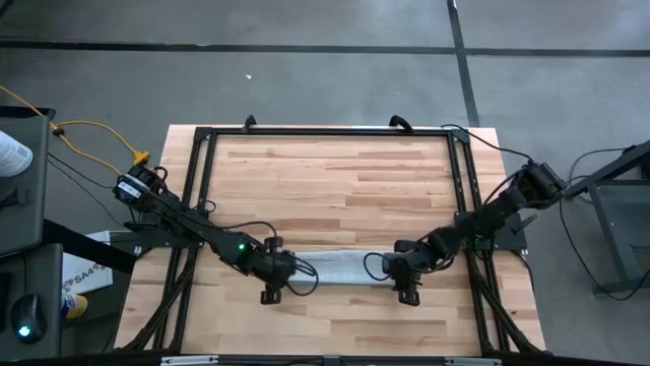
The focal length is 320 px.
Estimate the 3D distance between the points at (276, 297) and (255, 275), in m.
0.110
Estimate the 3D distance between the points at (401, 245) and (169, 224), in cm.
65.2
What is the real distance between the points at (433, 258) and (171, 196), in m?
0.605
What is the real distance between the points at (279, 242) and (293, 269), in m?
0.106
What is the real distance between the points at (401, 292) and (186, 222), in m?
0.556
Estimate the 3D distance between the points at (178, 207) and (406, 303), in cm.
60.2
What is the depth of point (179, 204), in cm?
67.2
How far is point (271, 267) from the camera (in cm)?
72.5
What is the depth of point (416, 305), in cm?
84.1
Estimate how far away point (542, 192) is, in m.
0.682
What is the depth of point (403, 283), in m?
0.873
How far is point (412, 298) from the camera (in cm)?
83.7
